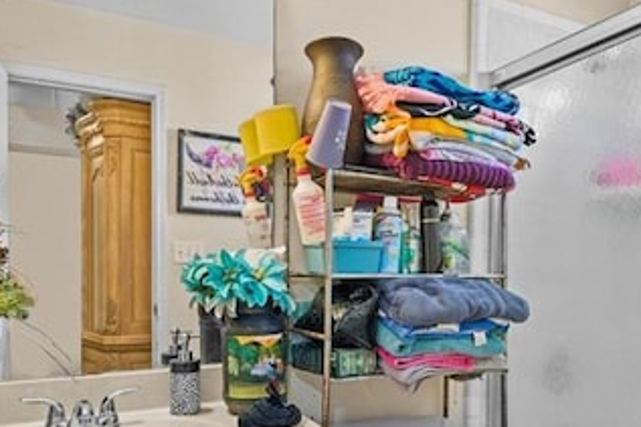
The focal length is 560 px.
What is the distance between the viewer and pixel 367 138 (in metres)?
1.42

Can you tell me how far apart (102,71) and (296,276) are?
2.17ft

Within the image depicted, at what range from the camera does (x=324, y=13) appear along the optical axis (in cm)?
165

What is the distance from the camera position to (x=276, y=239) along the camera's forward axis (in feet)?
4.91

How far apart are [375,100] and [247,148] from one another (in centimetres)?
34

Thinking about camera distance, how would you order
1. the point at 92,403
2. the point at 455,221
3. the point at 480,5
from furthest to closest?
the point at 480,5
the point at 455,221
the point at 92,403

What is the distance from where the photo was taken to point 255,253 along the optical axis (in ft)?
4.45

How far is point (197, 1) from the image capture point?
1.47 metres

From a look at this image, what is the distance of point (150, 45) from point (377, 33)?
0.68m

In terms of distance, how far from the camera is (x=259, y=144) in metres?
1.42

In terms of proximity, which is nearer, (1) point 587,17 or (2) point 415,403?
(2) point 415,403

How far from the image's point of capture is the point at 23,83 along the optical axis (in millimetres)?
1269

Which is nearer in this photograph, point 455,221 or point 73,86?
point 73,86

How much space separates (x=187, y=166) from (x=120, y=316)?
395 mm

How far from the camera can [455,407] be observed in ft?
5.77

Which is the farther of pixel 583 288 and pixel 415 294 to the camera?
pixel 583 288

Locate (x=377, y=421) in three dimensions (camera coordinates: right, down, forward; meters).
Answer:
(0.16, 0.59, 1.52)

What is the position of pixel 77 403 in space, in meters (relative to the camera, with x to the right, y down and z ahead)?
(-0.52, 0.41, 1.17)

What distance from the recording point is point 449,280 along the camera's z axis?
1406 millimetres

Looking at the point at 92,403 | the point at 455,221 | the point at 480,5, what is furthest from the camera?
the point at 480,5

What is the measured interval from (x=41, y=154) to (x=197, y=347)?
0.56m

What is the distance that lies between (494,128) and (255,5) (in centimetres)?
69

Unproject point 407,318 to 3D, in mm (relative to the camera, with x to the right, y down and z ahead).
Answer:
(200, 245, 1258)
